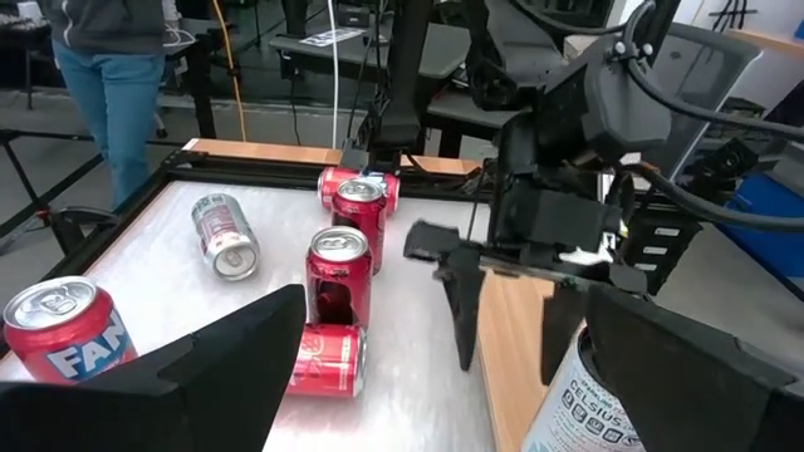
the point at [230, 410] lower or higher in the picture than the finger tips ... lower
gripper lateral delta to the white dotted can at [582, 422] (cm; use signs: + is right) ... 7.6
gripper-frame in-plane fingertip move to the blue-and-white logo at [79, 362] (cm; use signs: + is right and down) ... [-25.4, 14.1]
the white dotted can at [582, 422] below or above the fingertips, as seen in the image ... below
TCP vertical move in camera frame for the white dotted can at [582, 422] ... down
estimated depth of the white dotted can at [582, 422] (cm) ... 19.7
